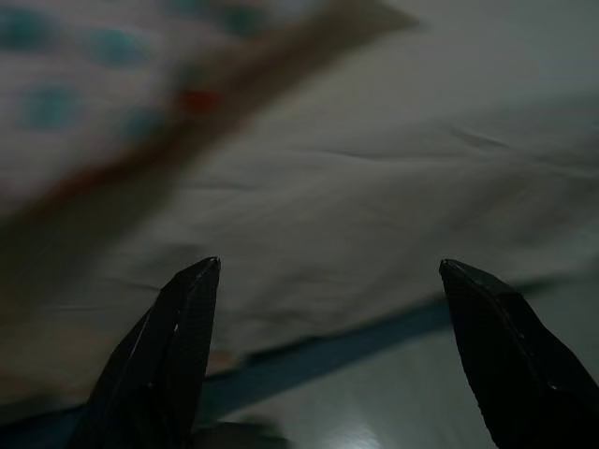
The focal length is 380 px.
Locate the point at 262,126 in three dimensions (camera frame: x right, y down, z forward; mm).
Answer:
(-24, -59, 239)

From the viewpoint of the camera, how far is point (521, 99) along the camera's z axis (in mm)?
280

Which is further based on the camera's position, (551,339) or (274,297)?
(274,297)

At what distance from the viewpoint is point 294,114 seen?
0.248m

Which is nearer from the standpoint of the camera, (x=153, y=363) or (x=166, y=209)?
(x=153, y=363)

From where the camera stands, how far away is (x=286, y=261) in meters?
0.272

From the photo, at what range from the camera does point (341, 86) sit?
0.880 ft

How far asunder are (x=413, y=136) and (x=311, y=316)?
0.595 feet

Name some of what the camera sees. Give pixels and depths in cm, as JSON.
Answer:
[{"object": "bedsheet", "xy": [375, 215], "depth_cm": 28.2}]

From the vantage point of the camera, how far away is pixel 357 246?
29.6 cm

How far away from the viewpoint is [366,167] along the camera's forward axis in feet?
0.837

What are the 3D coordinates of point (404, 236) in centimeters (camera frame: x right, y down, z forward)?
(8.6, 1.4, 31.2)

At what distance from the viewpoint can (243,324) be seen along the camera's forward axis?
306 millimetres

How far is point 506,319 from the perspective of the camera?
0.253 ft

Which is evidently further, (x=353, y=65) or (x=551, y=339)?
(x=353, y=65)

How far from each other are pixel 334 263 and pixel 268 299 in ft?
0.194

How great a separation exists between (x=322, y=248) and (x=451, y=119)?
12.9 cm
